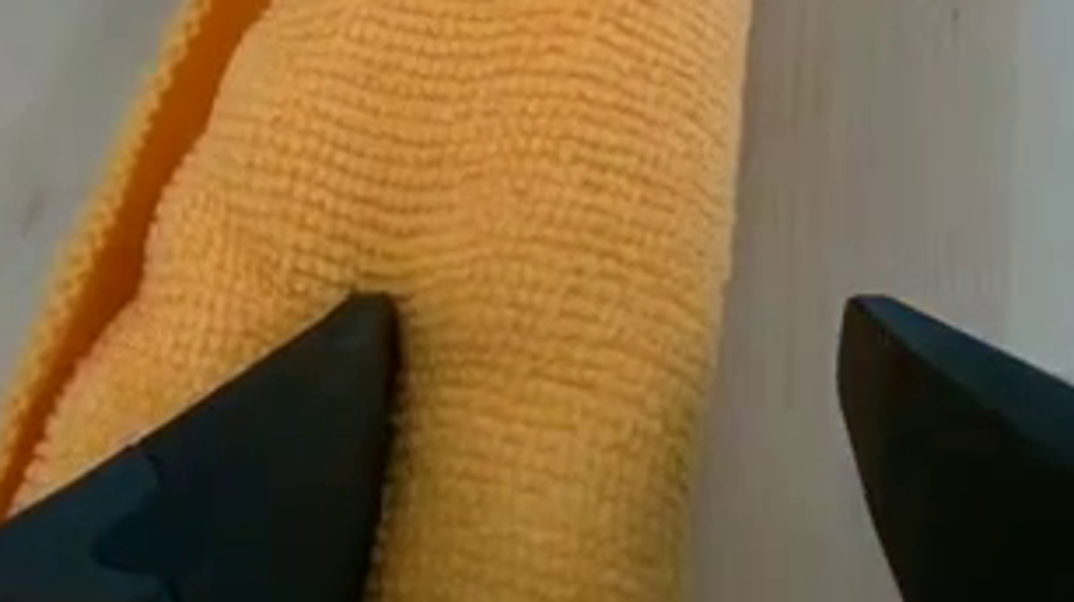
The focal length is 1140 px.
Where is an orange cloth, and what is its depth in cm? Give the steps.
Pixel: (435, 127)
Endpoints: (131, 128), (729, 198)
Apparent size = √((729 − 131)² + (198 − 128)²) = 602 px
Actual size ≈ 6.0 cm
Depth = focal length × actual size / apparent size = 1140 × 6.0 / 602 = 11.4 cm
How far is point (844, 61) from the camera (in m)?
0.13
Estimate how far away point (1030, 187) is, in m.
0.12
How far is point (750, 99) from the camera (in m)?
0.13
